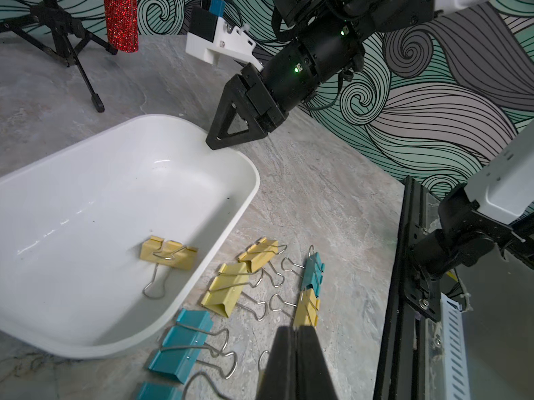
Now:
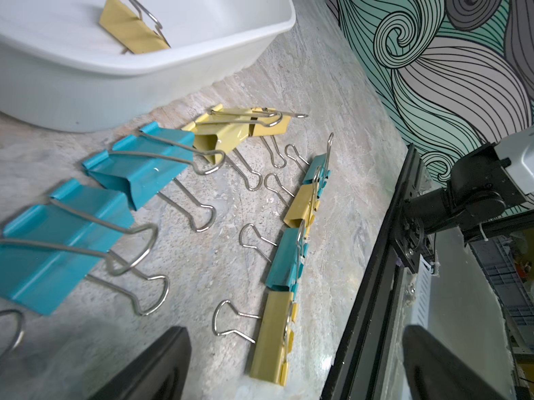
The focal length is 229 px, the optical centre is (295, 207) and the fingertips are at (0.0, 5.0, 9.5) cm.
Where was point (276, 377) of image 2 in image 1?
out of view
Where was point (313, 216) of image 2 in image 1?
[316, 316]
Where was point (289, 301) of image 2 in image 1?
out of view
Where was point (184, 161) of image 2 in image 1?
[204, 347]
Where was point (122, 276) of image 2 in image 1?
out of view
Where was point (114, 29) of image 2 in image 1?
[149, 257]
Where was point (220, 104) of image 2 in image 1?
[223, 263]
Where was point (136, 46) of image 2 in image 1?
[164, 260]
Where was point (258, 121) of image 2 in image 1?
[252, 265]
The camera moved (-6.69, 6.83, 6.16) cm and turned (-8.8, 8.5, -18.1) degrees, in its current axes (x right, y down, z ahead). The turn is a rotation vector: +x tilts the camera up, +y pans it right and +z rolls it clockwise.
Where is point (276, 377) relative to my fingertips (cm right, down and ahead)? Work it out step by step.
Same point in image 1: out of view, so can't triangulate
Depth ≈ 13.4 cm
Right of the camera ≈ -1.1 cm
Down from the camera ≈ 9.3 cm
Offset = (right, down, depth) - fingertips = (-1.1, 9.3, 13.4) - (0.0, 5.0, 9.5) = (-1.1, 4.3, 3.9) cm
If I closed now, would that point be between the fingertips? no
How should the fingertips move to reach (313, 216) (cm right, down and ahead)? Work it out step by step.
Same point in image 1: (316, 316)
Lens distortion: small
Corrected for the turn = (316, 316) rotated by (8.8, -8.5, 18.1) degrees = (254, 272)
Disparity in x = 254 - 313 = -59 px
Pixels from centre = 254 - 295 = -41 px
Depth = (focal length × move right - pixels from centre × move ahead) / disparity = (229 × (-6.69) - (-41) × 6.16) / (-59) = (-1532.01 - (-252.56)) / (-59) = -1279.45 / (-59) = 21.7 cm
Right of the camera = (x - centre x) × depth / focal length = (313 - 295) × 21.7 / 229 = 1.7 cm
Down from the camera = (y - centre y) × depth / focal length = (216 - 207) × 21.7 / 229 = 0.9 cm
Offset = (right, down, depth) - fingertips = (1.7, 0.9, 21.7) - (0.0, 5.0, 9.5) = (1.7, -4.1, 12.2) cm
If I closed now, would that point be between the fingertips? no
